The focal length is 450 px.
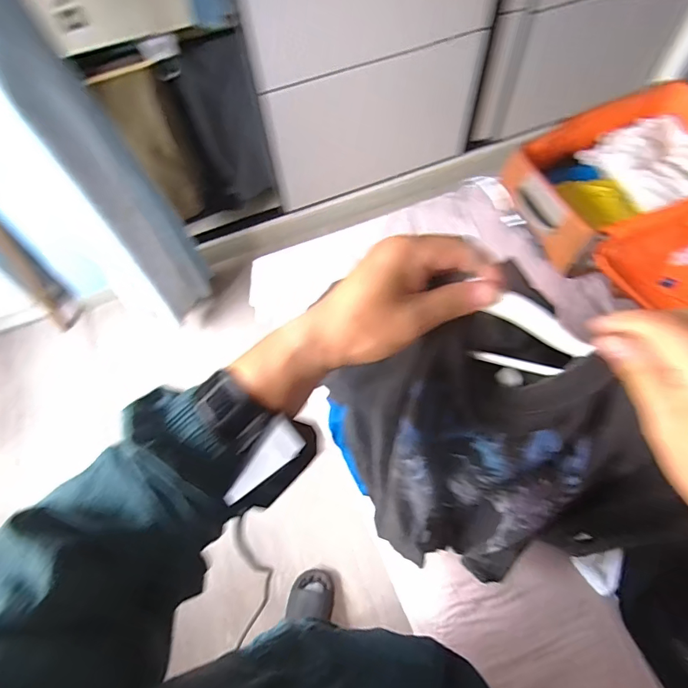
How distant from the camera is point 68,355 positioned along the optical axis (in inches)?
71.14

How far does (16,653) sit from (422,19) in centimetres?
177.5

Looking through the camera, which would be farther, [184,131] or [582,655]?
[184,131]

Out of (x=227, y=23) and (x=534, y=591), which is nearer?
(x=534, y=591)

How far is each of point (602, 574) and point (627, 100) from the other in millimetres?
1272

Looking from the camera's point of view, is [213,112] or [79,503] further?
[213,112]

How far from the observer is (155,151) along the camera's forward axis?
4.863 ft

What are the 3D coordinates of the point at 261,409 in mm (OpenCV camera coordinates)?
(-55, 44, 302)

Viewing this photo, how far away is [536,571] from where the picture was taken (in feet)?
3.002

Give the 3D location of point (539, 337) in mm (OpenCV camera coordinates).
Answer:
(133, -4, 308)

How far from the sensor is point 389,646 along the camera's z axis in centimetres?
40.1

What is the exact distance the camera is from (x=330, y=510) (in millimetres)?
1363

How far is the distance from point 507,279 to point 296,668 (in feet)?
2.407

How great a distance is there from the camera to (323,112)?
156.5 cm

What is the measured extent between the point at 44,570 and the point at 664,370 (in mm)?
361

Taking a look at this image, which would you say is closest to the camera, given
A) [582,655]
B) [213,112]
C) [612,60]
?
[582,655]

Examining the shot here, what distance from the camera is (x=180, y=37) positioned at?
4.186ft

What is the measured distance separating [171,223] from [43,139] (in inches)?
17.12

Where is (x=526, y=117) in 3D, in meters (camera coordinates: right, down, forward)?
(0.768, -0.951, 1.895)

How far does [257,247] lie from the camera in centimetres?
182.0

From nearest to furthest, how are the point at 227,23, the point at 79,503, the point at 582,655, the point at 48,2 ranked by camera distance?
the point at 79,503, the point at 582,655, the point at 48,2, the point at 227,23

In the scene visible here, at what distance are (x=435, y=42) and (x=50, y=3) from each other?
3.664 ft

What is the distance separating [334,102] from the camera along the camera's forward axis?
1560mm
